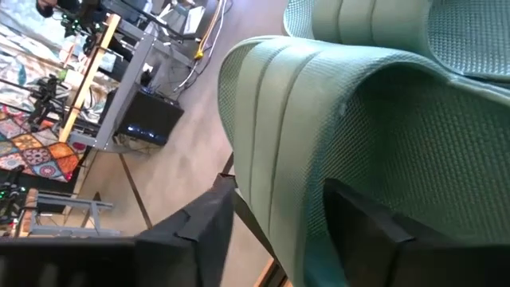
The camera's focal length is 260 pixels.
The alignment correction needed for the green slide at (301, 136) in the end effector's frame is 0.6 centimeters to the right and 2.6 centimeters up.
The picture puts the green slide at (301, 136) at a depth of 9.6 centimeters.
